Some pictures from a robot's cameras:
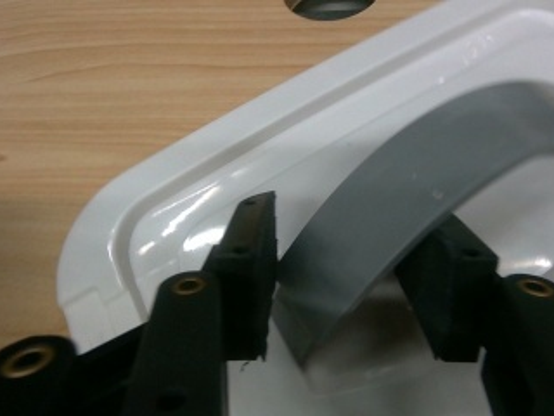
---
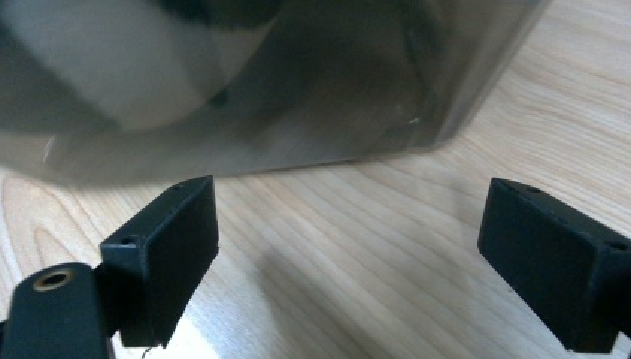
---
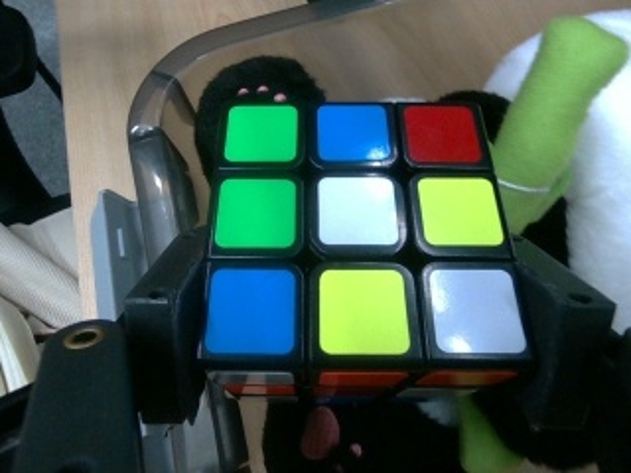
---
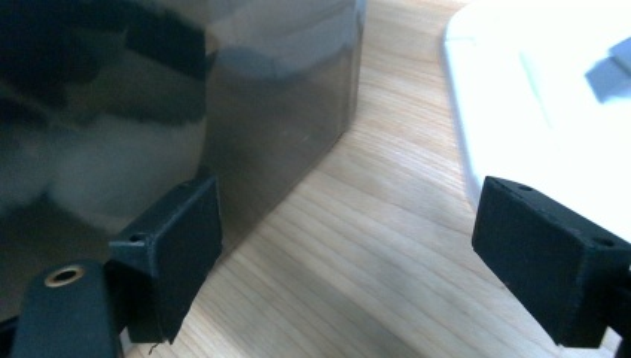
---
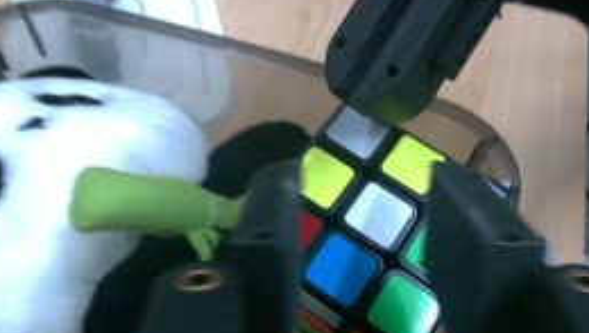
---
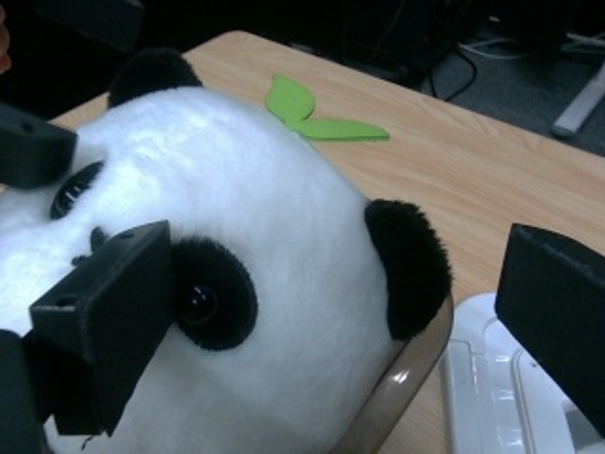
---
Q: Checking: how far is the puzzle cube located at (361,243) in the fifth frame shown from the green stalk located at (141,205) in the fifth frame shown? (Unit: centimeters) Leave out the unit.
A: 6.4
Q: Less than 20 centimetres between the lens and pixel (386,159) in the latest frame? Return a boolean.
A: false
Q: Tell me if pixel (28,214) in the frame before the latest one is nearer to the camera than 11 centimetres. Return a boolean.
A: false
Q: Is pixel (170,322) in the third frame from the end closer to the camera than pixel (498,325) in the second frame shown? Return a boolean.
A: true
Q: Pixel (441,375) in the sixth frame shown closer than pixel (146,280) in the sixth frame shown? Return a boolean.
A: false
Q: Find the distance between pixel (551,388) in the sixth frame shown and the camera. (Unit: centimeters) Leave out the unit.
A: 23.8
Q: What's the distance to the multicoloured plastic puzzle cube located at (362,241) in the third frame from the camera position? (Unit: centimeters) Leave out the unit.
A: 8.2
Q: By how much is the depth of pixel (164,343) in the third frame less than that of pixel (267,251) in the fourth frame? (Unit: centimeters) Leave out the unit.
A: 7.6
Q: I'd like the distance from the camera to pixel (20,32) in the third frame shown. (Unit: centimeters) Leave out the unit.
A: 32.9
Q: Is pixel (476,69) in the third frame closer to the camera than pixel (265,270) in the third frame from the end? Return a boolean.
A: false
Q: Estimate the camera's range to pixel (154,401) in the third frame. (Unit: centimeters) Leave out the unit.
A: 7.1
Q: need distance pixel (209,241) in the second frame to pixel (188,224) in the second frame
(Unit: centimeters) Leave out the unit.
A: 1.2
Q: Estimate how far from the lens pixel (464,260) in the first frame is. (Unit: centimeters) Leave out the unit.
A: 7.0
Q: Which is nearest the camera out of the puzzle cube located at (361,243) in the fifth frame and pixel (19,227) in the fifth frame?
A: puzzle cube located at (361,243) in the fifth frame
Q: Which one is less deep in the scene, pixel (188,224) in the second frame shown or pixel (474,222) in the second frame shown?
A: pixel (188,224) in the second frame shown
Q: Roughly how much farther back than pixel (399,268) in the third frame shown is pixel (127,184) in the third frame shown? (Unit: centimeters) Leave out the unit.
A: 18.6
